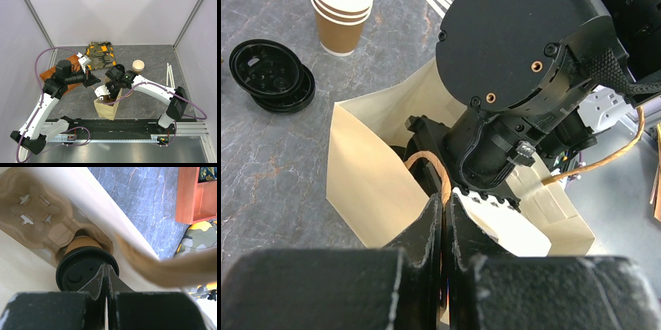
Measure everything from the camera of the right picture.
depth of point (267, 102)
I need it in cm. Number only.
40.6

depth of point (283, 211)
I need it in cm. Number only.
39.6

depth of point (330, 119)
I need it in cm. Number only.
46.5

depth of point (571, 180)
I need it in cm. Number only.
61.4

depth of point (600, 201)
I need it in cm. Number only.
63.2

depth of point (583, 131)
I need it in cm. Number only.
49.0

